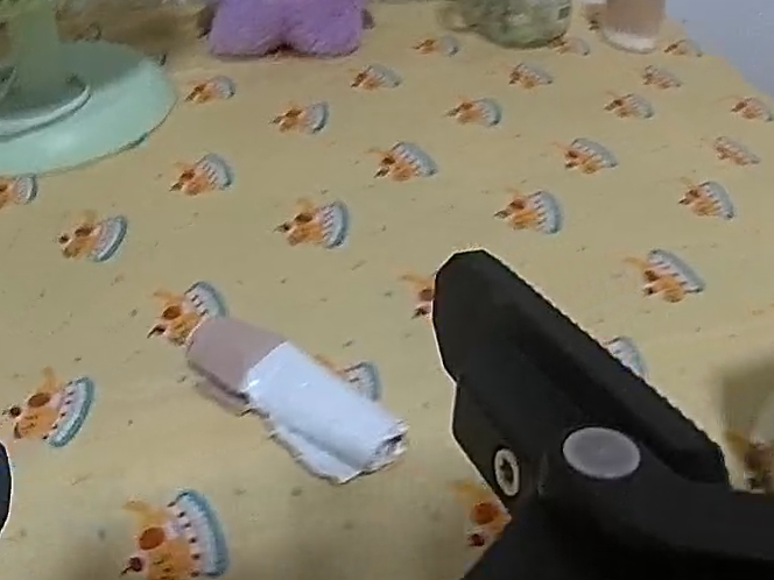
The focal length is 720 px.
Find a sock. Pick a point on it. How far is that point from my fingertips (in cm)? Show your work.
Where the fingertips would meet: pixel (283, 424), depth ≈ 13.1 cm
Sock: pixel (296, 398), depth ≈ 26.2 cm
Forward = object depth − fingertip depth = 26.2 − 13.1 = 13.1 cm
Right of the fingertips ≈ 0.4 cm
Down from the fingertips ≈ 2.5 cm
Straight-line distance = √(forward² + right² + down²) = √(13.1² + 0.4² + 2.5²) = 13.3 cm
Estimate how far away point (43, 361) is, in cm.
30.1
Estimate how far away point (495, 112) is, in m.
0.465
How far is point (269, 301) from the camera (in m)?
0.329
